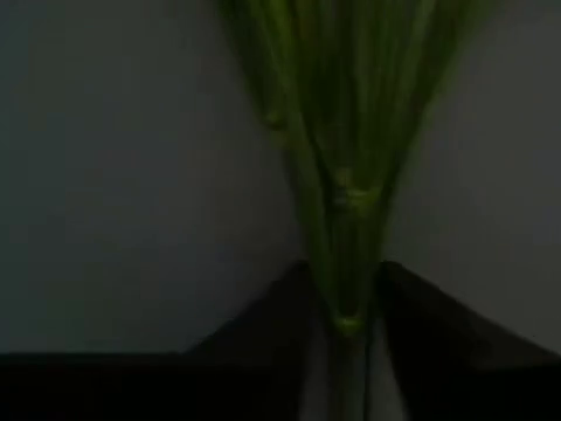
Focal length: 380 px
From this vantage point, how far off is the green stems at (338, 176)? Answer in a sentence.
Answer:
I'd say 9.5cm.
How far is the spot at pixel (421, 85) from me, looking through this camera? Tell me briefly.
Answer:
9.4cm.
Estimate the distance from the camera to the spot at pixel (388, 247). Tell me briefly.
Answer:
Looks like 10.2cm.
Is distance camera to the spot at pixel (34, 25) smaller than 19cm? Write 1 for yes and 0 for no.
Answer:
1
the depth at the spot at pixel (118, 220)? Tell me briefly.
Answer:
Depth: 11.0cm.
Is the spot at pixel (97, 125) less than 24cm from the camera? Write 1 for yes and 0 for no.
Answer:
1
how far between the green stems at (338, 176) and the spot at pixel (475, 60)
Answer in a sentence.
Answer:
That's roughly 5.1cm.
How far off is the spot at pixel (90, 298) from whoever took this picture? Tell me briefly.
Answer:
Roughly 11.1cm from the viewpoint.
